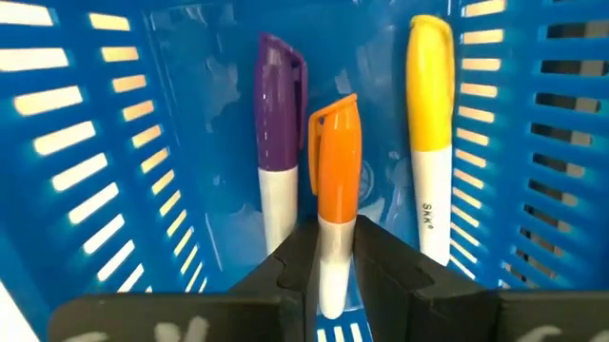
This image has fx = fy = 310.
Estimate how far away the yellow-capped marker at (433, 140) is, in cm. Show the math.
Physical size ≈ 1.3 cm
Edge pixels: (409, 140), (451, 140)
Size in the image = 451 − 409 = 42 px
Depth = focal length × physical size / size in the image = 310 × 1.3 / 42 = 9.6 cm
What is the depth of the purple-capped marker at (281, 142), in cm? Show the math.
Physical size ≈ 1.4 cm
Edge pixels: (257, 142), (304, 142)
Size in the image = 304 − 257 = 47 px
Depth = focal length × physical size / size in the image = 310 × 1.4 / 47 = 9.2 cm
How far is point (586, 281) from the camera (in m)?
0.067
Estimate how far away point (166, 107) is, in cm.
9.2
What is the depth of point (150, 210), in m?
0.082
